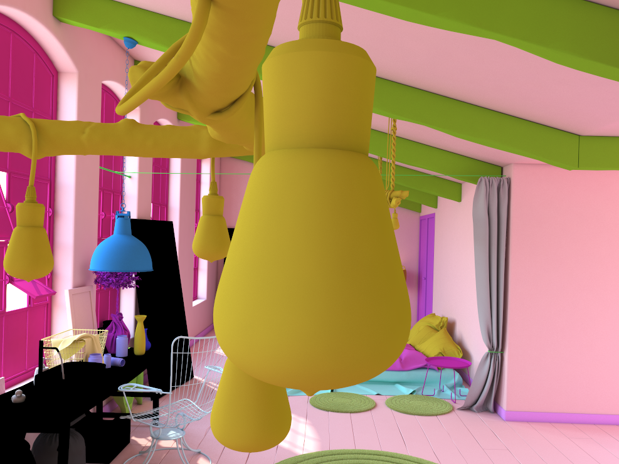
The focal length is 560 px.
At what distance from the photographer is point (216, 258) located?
1445mm

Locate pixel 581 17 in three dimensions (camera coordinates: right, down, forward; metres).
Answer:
(1.28, -1.01, 2.64)

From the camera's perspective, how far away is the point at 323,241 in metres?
0.25

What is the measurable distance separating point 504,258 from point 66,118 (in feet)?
15.9

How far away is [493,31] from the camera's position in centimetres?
265

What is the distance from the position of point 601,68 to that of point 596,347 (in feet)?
14.9

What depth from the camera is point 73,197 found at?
5.28 metres

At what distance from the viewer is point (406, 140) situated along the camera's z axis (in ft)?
22.0

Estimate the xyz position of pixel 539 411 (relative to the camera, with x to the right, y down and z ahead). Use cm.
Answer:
(261, 204, 629)

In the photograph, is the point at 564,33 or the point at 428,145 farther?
the point at 428,145

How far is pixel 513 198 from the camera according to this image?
20.8 ft

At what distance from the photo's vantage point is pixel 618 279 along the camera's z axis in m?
6.29

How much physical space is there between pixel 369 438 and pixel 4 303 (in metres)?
3.60

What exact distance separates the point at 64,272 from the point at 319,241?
18.2 feet

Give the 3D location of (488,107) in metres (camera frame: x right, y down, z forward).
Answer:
(1.49, -1.04, 4.64)

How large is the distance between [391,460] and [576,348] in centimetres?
277

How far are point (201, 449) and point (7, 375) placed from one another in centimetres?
182

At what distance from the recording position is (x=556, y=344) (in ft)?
20.6

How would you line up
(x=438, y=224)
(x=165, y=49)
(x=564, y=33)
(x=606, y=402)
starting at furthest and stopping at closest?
(x=438, y=224) > (x=606, y=402) > (x=165, y=49) > (x=564, y=33)

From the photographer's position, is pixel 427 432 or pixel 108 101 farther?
pixel 108 101

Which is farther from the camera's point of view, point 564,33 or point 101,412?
point 101,412

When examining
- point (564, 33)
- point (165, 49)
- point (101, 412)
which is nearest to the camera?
point (564, 33)

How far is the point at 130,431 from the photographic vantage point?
5320 millimetres
